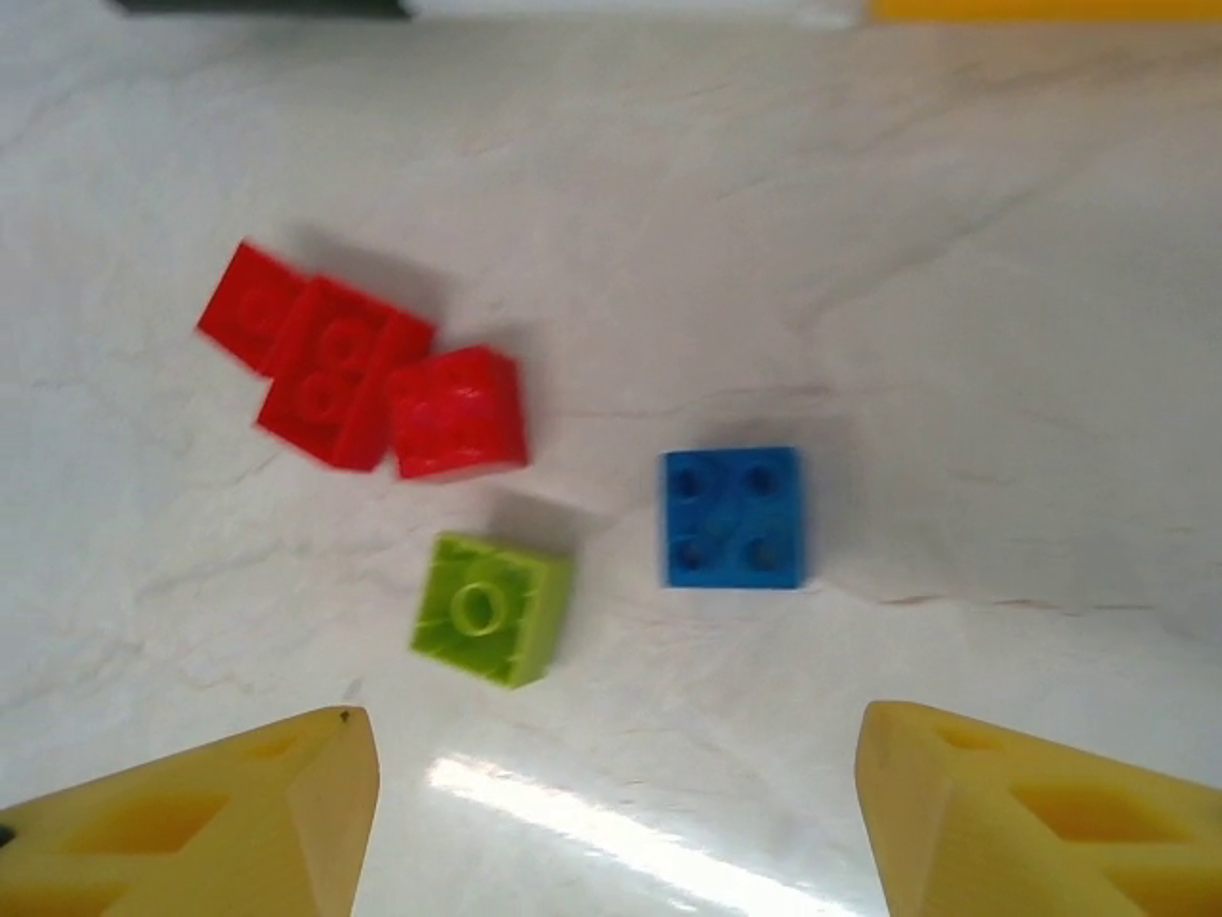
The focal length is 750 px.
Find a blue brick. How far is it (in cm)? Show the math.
Location: (734, 516)
Edge pixels: (663, 518), (806, 518)
Size in pixels = 806 - 663 = 143 px
Real size ≈ 3.2 cm
Depth = focal length · real size / size in pixels = 750 · 3.2 / 143 = 16.8 cm
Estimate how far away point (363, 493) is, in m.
0.227
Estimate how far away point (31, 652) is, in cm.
27.2
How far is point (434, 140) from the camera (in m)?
0.231
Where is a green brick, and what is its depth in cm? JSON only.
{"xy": [491, 608], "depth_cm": 19.3}
